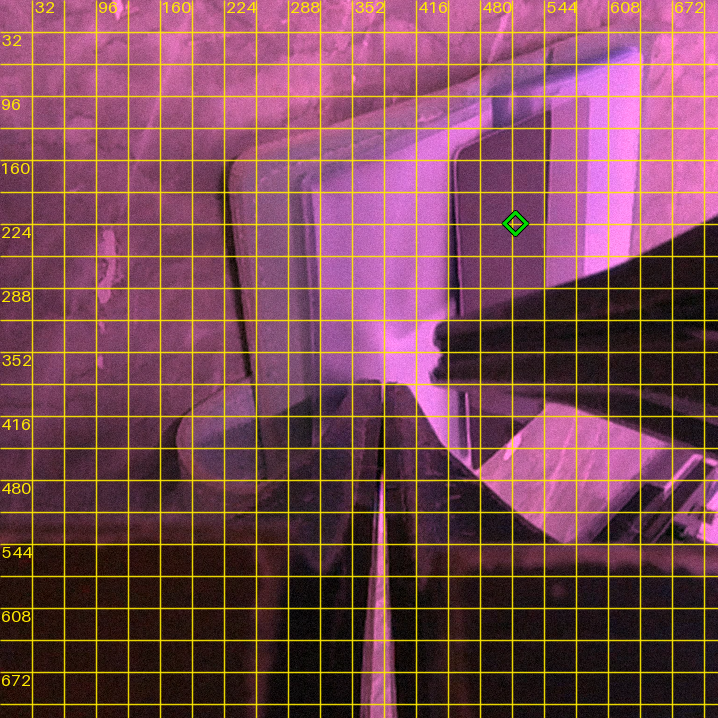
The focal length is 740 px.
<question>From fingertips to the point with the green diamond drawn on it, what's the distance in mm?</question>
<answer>59 millimetres</answer>
